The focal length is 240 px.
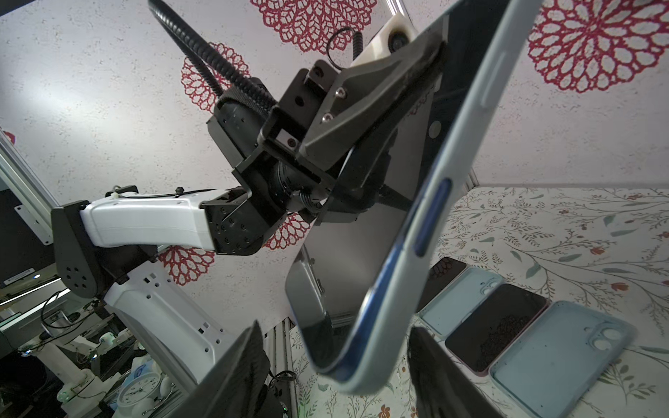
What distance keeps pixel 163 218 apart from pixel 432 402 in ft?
1.07

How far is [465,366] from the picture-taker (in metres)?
0.34

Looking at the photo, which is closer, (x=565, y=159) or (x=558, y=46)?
(x=558, y=46)

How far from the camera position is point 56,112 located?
1.811 ft

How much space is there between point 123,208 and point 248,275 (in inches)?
17.16

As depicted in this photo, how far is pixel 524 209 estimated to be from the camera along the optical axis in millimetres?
552

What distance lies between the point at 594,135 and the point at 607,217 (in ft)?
0.58

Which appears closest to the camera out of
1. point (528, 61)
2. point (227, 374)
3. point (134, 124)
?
point (227, 374)

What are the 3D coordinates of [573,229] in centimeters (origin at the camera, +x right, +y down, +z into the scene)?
(43.1, 3.5, 43.1)

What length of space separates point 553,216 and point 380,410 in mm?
475

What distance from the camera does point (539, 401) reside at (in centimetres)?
26.5

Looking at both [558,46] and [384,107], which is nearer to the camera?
[384,107]

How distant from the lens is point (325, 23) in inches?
26.73

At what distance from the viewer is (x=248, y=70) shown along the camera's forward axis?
64.2 cm

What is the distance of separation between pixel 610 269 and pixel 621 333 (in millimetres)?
106

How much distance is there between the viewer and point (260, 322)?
72.0 centimetres

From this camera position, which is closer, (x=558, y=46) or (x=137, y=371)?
(x=558, y=46)

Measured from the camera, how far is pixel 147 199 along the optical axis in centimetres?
30.8

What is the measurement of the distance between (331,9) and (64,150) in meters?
0.75

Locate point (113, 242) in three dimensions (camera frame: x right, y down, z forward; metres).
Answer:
(-0.292, 0.041, 0.318)

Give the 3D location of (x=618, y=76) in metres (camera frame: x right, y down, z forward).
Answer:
(0.494, -0.214, 0.410)

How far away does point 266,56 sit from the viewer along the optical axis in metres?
0.65

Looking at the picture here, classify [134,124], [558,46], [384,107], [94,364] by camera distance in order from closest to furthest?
1. [384,107]
2. [558,46]
3. [134,124]
4. [94,364]
